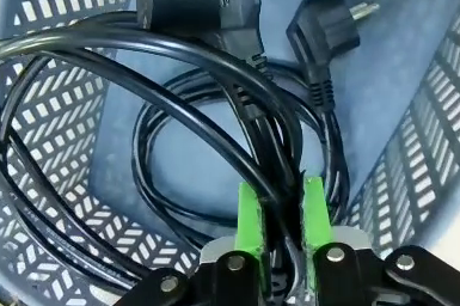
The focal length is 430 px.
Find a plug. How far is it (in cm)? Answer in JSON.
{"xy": [323, 32], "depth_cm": 22.8}
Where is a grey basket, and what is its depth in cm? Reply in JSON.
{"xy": [437, 86], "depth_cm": 21.8}
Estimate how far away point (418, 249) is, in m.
0.102
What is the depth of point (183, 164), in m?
0.330
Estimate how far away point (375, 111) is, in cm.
26.9
